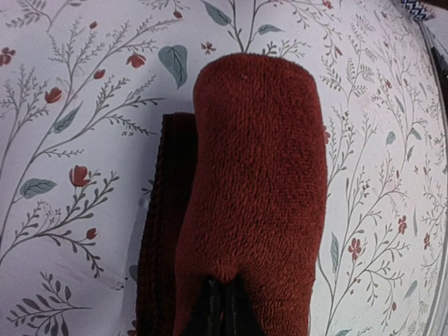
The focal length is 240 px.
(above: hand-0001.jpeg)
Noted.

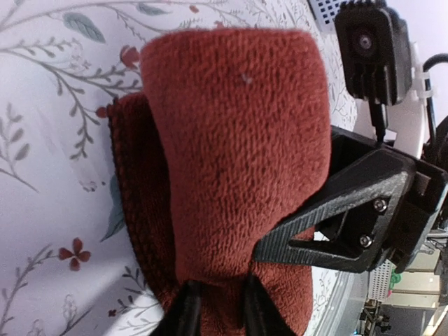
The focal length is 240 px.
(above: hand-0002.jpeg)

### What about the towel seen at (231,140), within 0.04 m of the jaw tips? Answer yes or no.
No.

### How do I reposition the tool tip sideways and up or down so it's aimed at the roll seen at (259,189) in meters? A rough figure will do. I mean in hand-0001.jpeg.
Right by 0.01 m, then up by 0.04 m.

